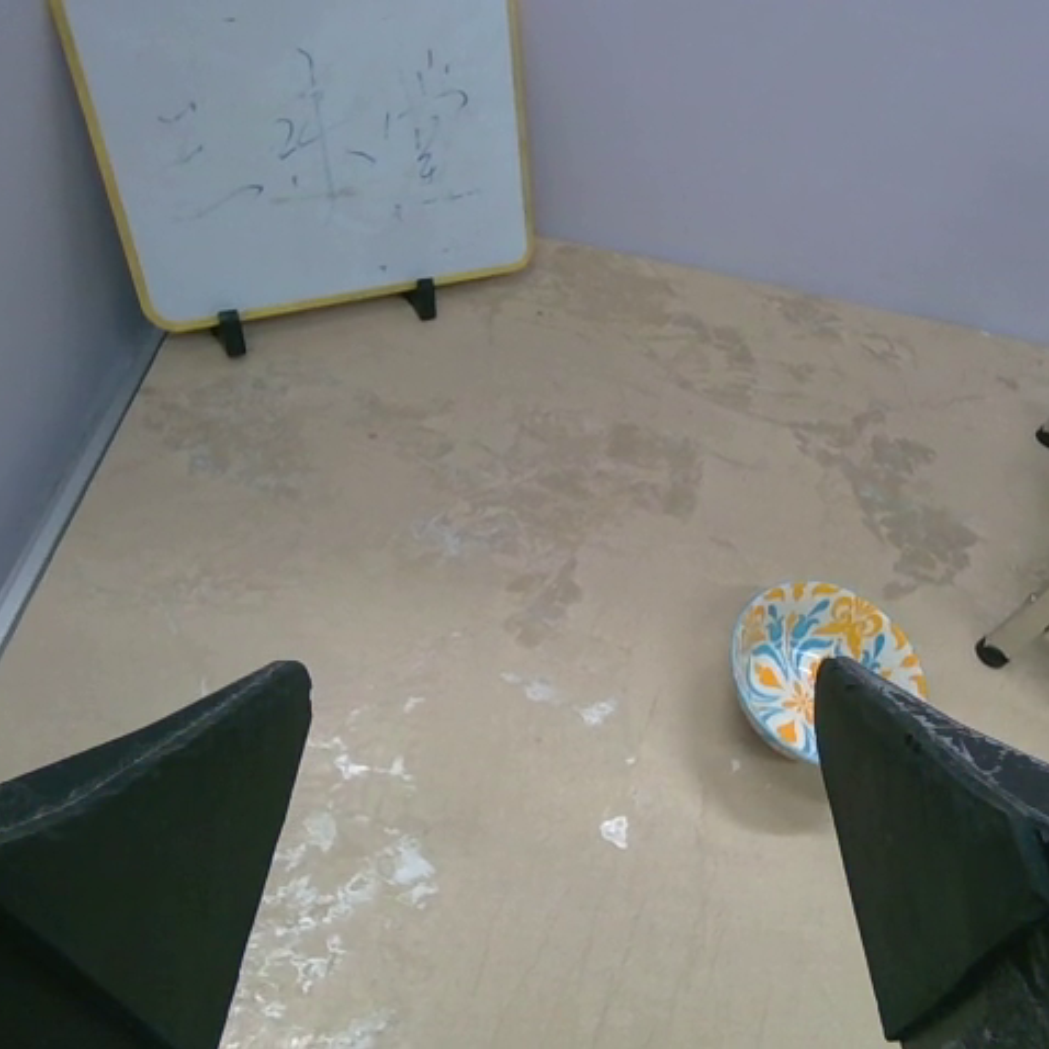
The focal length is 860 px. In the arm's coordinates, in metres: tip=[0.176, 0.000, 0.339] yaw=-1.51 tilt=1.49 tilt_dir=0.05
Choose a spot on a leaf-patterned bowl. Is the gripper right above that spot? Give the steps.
Leaf-patterned bowl: pixel (799, 624)
Spot straight below the gripper: (444, 1000)
Gap right in the image: about 0.197 m
Gap up in the image: about 0.213 m
Image right, in the arm's axes = (cos(yaw), sin(yaw)) = (cos(-1.51), sin(-1.51)) = (0.061, -0.998)
Image up, in the arm's axes = (-sin(yaw), cos(yaw)) = (0.998, 0.061)
Move = gap right * image right + gap up * image up = 0.197 * (0.061, -0.998) + 0.213 * (0.998, 0.061) = (0.225, -0.184) m
Goal = tip + move = (0.176, 0.000) + (0.225, -0.184) = (0.401, -0.184) m
Distance to move = sqrt(0.225^2 + (-0.184)^2) = 0.291 m
Lined up (within 0.02 m)? 0.291 >= 0.02, so no
